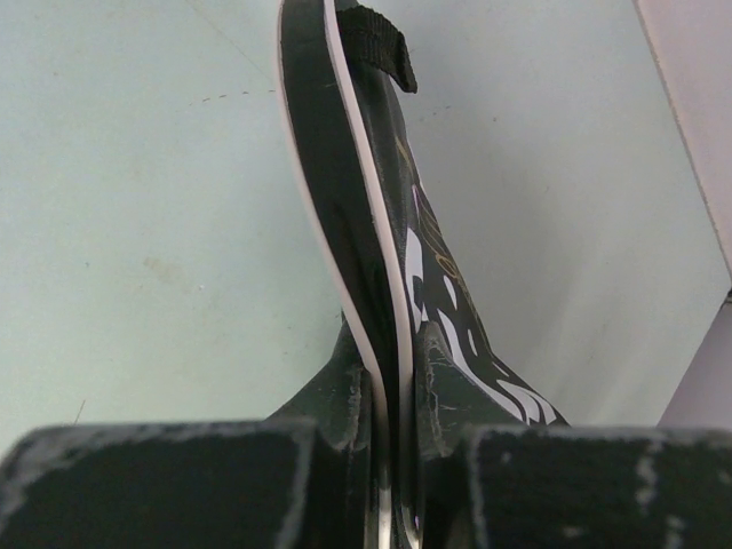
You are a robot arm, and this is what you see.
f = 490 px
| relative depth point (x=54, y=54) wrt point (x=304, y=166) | 18.4 cm |
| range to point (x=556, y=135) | 50.4 cm |
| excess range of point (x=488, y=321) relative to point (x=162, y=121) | 17.9 cm |
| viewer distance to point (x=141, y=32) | 30.4 cm |
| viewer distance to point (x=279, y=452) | 3.6 cm |
